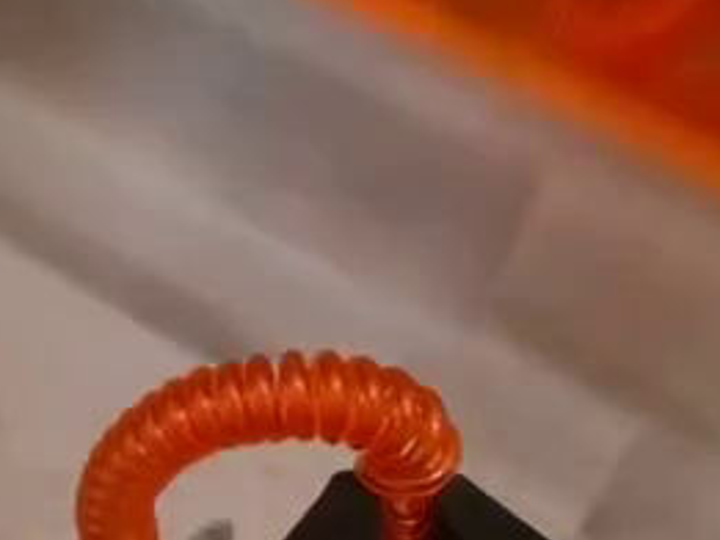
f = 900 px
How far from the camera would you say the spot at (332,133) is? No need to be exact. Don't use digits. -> Two hundred forty-six millimetres.
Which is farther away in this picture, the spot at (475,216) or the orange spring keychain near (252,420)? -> The spot at (475,216).
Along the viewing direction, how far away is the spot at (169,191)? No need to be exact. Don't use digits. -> Two hundred sixty millimetres.
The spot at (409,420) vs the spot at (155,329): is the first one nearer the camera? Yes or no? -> Yes.
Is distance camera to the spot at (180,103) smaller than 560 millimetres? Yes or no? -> Yes.
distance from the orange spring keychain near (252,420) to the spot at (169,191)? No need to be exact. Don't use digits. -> One hundred sixty-nine millimetres.
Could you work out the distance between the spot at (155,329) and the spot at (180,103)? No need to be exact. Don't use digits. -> Sixty-five millimetres.
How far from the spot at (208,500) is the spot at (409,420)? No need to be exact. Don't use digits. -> One hundred seventy-three millimetres.
